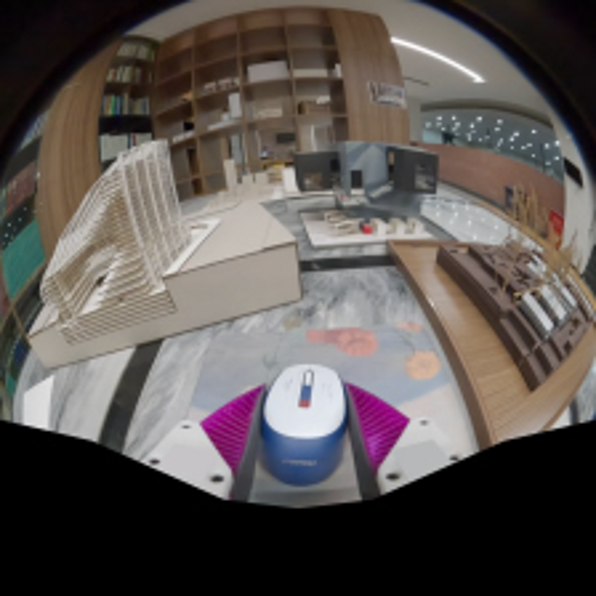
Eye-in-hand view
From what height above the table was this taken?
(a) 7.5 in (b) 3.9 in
a

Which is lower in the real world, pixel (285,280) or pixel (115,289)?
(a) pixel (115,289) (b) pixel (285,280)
b

